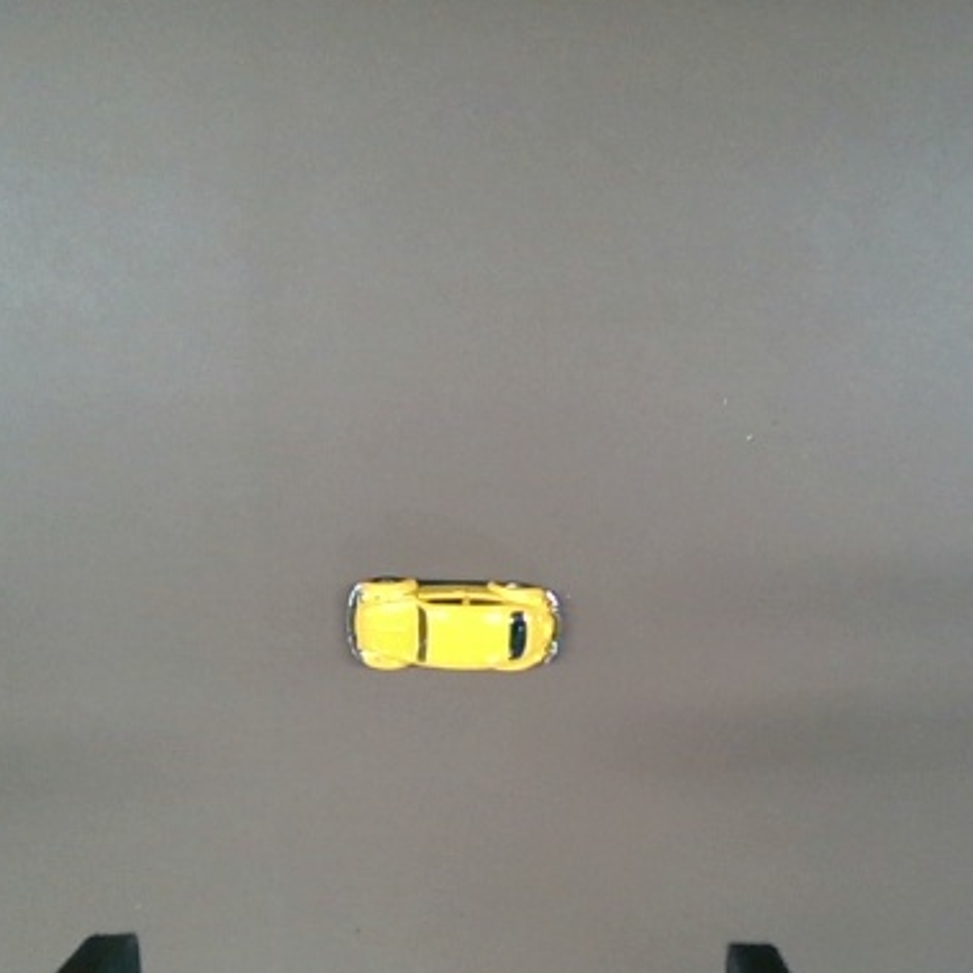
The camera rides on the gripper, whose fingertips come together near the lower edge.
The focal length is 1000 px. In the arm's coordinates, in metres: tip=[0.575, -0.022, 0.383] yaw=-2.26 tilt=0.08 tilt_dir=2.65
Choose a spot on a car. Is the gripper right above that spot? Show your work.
Car: pixel (453, 627)
Where the gripper would land: (468, 578)
Gap right in the picture ≈ -0.009 m
Gap up in the picture ≈ -0.020 m
Picture right, in the arm's axes = (cos(yaw), sin(yaw)) = (cos(-2.26), sin(-2.26)) = (-0.636, -0.772)
Picture up, in the arm's axes = (-sin(yaw), cos(yaw)) = (0.772, -0.636)
Move = gap right × picture right + gap up × picture up = -0.009 × (-0.636, -0.772) + (-0.020) × (0.772, -0.636) = (-0.010, 0.020) m
Target = tip + move = (0.575, -0.022) + (-0.010, 0.020) = (0.565, -0.002) m
Distance to move = √((-0.010)² + 0.020²) = 0.022 m
Lined up (within 0.02 m)? 0.022 ≥ 0.02, so no
